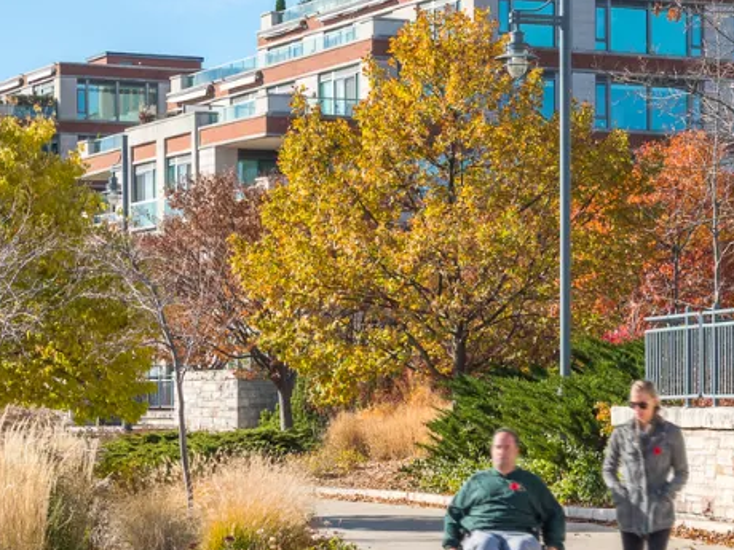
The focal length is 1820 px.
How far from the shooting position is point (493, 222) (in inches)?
1249

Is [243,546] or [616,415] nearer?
[243,546]

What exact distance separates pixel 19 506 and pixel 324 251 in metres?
20.7

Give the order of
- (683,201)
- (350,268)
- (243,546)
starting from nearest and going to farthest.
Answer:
1. (243,546)
2. (350,268)
3. (683,201)

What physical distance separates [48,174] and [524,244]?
834 cm

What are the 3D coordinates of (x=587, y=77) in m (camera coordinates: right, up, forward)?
(7.59, 6.81, 62.23)

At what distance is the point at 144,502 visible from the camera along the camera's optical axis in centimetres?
1710

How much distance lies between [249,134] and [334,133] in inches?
1216

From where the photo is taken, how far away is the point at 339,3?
70.0 m

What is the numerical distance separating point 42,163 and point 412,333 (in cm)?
754

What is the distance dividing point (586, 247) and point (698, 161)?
1100cm

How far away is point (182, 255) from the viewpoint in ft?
164

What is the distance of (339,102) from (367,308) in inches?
1240

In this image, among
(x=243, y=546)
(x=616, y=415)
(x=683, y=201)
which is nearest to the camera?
(x=243, y=546)

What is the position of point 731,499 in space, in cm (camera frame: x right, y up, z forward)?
(423, -262, 2101)

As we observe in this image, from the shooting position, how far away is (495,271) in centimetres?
3190

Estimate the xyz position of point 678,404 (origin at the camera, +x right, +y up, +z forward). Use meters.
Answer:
(4.03, -1.67, 23.37)

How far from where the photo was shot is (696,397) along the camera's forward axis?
75.1 ft

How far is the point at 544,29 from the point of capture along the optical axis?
63.1 metres

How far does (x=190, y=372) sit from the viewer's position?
58.7 m

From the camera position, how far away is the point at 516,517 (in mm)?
11722

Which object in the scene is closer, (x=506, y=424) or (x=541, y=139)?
(x=506, y=424)

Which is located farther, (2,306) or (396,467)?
(396,467)
